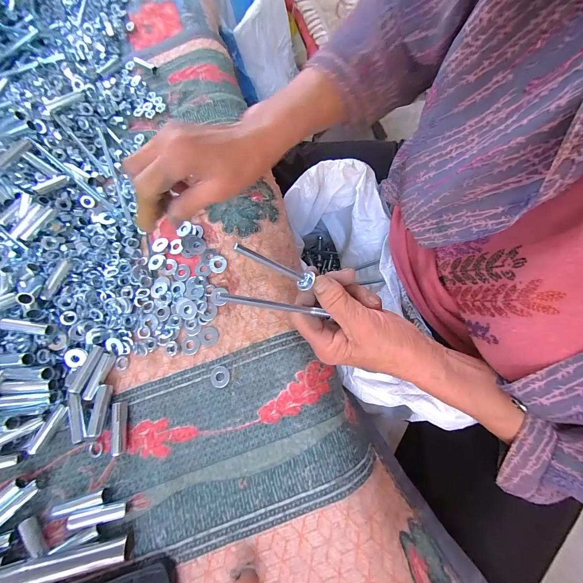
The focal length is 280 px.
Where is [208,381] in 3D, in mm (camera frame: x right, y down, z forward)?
(-78, 84, 260)

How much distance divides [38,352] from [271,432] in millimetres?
224

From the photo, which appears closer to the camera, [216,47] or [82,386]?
[82,386]

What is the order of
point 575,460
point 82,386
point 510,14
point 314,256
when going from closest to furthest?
1. point 510,14
2. point 575,460
3. point 82,386
4. point 314,256

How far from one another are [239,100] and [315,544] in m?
0.476

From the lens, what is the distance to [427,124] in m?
0.235

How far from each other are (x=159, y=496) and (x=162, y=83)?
18.30 inches

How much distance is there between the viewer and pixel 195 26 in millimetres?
395

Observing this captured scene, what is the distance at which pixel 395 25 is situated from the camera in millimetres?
249

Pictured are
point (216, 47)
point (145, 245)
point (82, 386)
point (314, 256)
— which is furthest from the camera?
point (314, 256)

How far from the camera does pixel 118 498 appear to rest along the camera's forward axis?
0.230 m

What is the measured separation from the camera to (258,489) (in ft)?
0.743

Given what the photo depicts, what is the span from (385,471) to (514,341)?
0.553ft

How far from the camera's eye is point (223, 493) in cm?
22.9

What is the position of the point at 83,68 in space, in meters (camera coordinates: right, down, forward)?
(-0.267, -0.287, 0.357)

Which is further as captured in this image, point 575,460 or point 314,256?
point 314,256

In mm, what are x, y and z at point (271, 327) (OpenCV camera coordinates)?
(-19, 34, 263)

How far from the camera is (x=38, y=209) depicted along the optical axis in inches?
11.09

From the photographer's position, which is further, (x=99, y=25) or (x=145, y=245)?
(x=99, y=25)

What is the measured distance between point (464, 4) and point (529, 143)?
133mm

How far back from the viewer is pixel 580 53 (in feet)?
0.459

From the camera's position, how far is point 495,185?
0.188 metres

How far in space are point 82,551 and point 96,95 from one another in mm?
466
